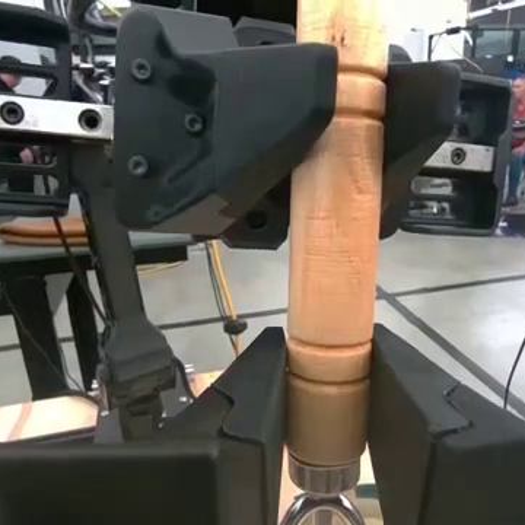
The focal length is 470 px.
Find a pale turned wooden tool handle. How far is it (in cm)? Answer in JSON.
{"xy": [339, 177], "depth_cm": 8.7}
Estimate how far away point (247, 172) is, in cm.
9.9
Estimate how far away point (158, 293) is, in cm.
327.4
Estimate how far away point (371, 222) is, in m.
0.090
